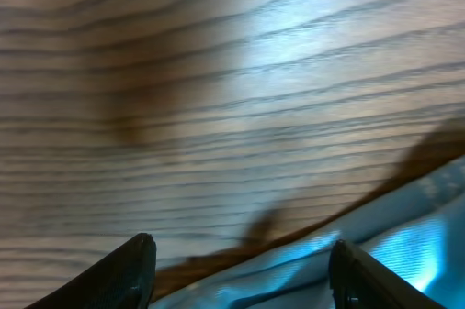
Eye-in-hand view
Going 4.1 centimetres along the direction the fingers point: short of the blue fabric @ (447, 230) still? Answer yes or no. no
Sideways distance, fingertips to the blue fabric @ (447, 230)? A rough figure will do. right by 8 centimetres
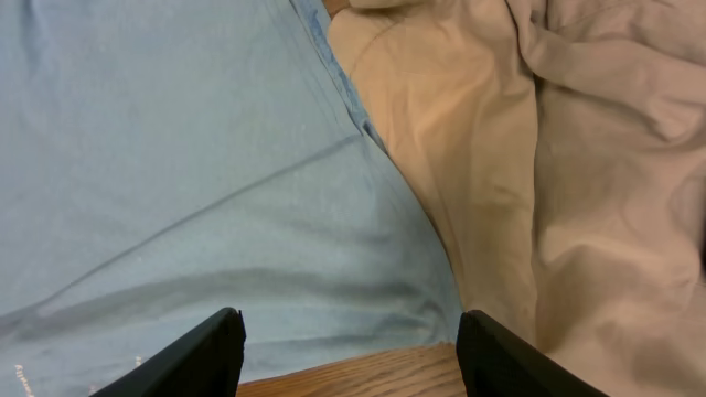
Going 20 centimetres along the direction the fingers point: short of the tan cloth @ (585, 276) still? Answer yes or no. no
Sideways distance, fingertips to the tan cloth @ (585, 276)? A rough figure will do. right by 12 centimetres
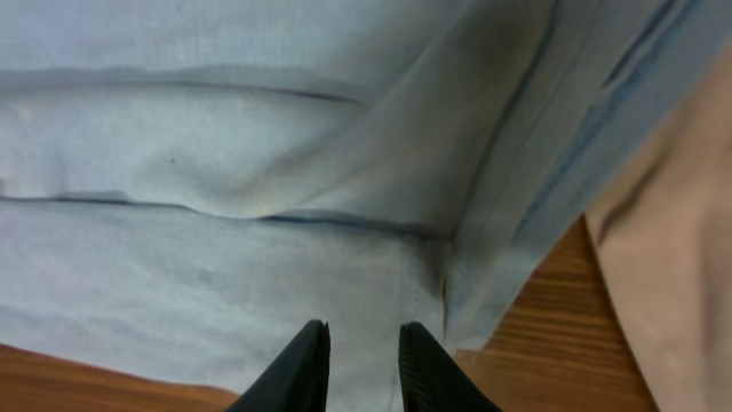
Sideways distance, fingertips to the tan cloth @ (659, 216)? A rough figure will do. right by 8 centimetres
